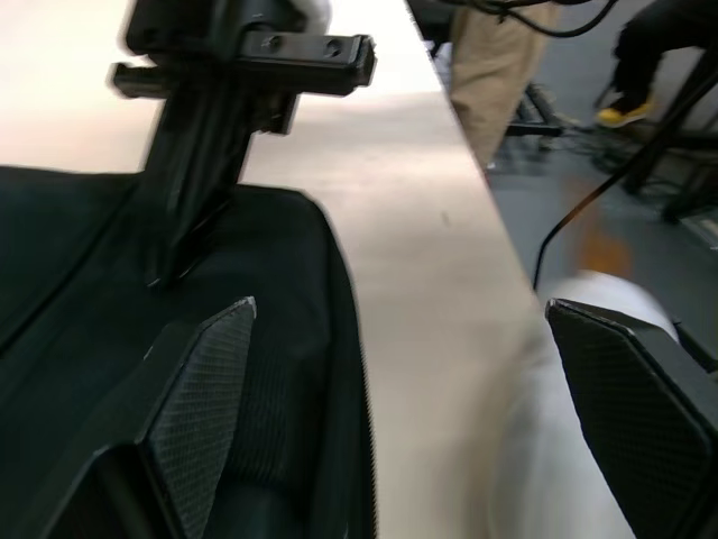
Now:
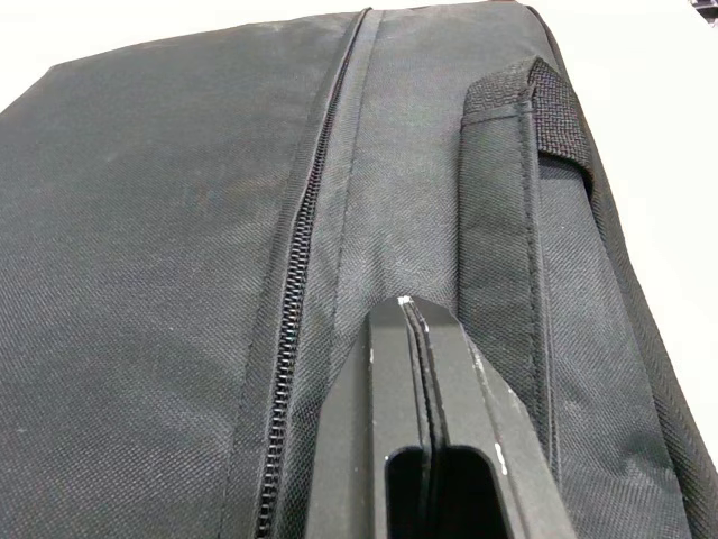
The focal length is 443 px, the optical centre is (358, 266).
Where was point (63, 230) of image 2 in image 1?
out of view
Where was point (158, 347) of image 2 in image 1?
out of view
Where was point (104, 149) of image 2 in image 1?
out of view
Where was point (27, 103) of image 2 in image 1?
out of view
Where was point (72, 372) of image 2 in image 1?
out of view
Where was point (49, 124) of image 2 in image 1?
out of view
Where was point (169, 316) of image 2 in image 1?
out of view
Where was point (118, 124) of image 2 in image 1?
out of view
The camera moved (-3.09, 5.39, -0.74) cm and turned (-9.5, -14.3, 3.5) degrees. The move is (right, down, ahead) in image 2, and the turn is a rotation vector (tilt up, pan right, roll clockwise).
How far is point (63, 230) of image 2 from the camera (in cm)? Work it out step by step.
In image 1: out of view, so can't triangulate
Depth ≈ 14.4 cm
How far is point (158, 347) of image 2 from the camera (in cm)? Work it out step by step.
In image 1: out of view, so can't triangulate
Depth ≈ 10.2 cm
